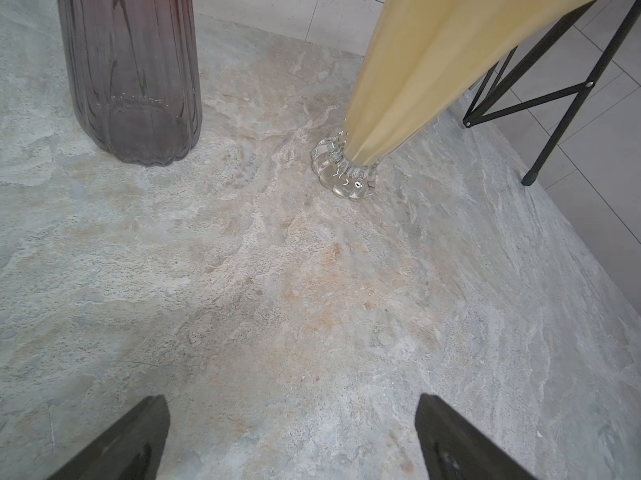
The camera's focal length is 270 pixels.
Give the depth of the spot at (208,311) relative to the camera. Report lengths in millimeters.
The spot at (208,311) sits 197 mm from the camera.
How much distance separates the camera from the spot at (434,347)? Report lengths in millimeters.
The spot at (434,347) lies at roughly 272 mm from the camera.
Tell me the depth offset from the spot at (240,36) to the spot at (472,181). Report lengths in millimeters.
From the viewpoint, the spot at (472,181) is farther than the spot at (240,36) by approximately 75 mm.
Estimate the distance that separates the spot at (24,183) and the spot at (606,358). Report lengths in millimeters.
The spot at (24,183) and the spot at (606,358) sit about 652 mm from each other.
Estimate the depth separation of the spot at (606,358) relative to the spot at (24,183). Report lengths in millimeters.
The front-to-back separation from the spot at (24,183) back to the spot at (606,358) is 202 mm.
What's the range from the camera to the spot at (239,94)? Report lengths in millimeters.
Looking through the camera, the spot at (239,94) is about 331 mm away.
